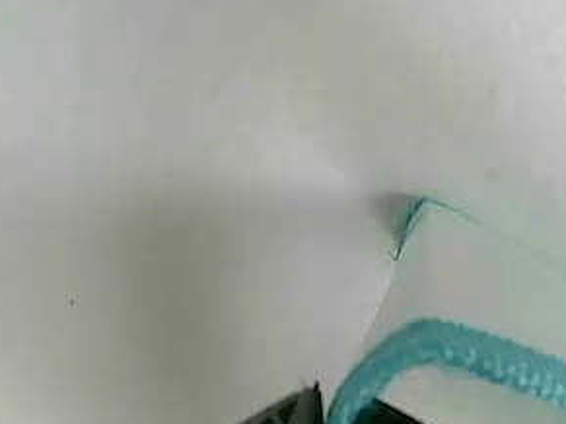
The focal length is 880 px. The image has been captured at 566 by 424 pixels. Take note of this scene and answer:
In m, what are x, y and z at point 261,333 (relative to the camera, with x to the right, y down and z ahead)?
(-0.007, 0.042, 0.302)

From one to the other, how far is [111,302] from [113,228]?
1.00 inches

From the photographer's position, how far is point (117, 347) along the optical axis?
1.001 feet

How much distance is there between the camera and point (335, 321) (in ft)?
0.99

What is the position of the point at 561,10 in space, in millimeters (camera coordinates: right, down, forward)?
(103, -75, 319)

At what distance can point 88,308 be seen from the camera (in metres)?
0.31

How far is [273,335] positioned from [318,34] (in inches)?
4.29

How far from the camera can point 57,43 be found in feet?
1.06

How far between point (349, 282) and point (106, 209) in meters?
0.09

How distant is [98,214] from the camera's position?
1.024 feet

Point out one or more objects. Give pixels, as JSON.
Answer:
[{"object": "clear pouch", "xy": [514, 298]}]

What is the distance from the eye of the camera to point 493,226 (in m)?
0.30

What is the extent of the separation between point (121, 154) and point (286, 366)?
0.308 ft

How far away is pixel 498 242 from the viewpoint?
297 mm

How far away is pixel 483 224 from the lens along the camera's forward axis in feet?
0.99
